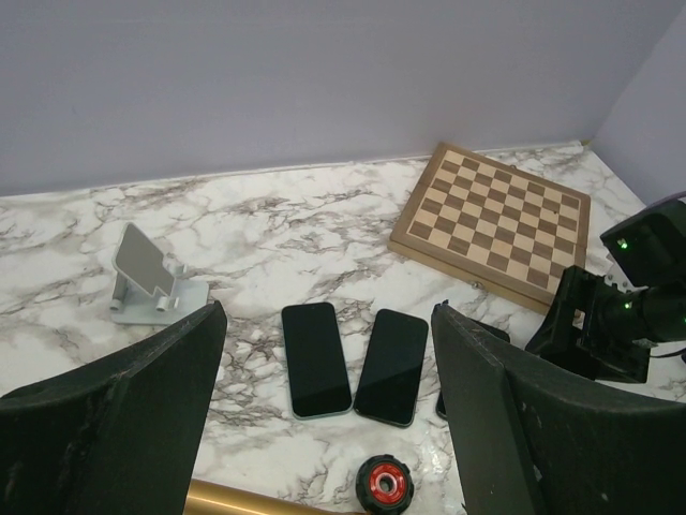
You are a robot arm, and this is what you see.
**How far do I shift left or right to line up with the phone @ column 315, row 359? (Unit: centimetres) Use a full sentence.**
Measured left/right from the fingertips, the phone @ column 315, row 359 sits 3.0 centimetres left.

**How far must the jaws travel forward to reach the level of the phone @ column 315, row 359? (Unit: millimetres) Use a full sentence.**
Measured along the approach axis, the fingertips are short of the phone @ column 315, row 359 by 154 millimetres.

